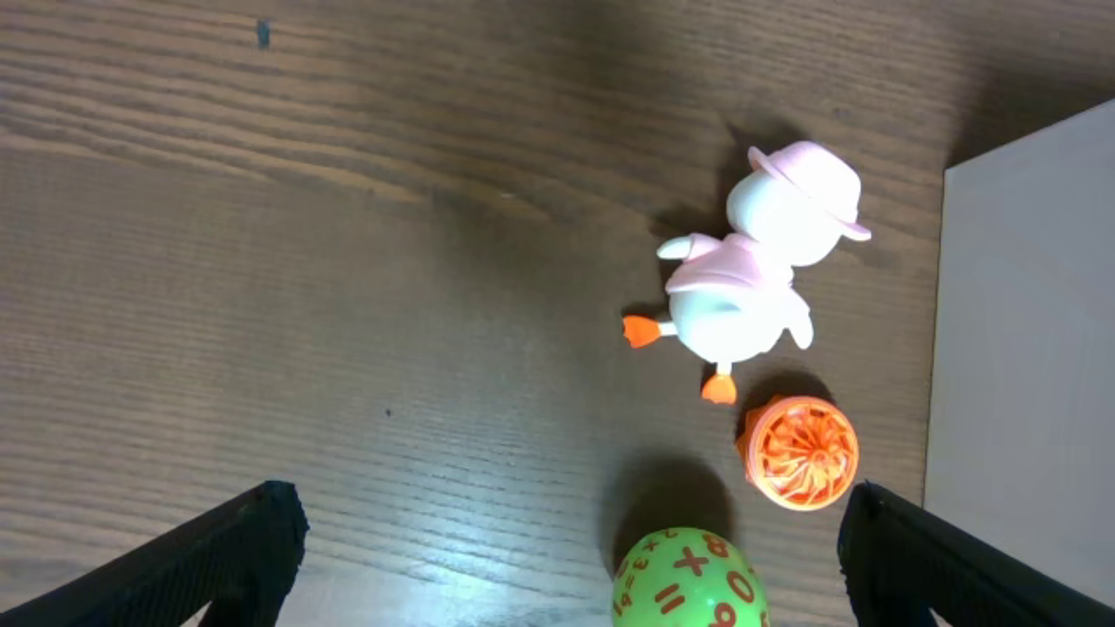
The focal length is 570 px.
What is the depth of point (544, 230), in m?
0.281
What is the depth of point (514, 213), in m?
0.281
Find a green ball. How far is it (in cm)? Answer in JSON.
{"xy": [690, 584], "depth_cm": 21.8}
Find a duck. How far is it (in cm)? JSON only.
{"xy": [751, 277], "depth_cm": 23.8}
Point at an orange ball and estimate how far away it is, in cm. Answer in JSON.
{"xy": [800, 451], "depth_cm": 25.6}
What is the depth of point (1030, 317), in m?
0.235
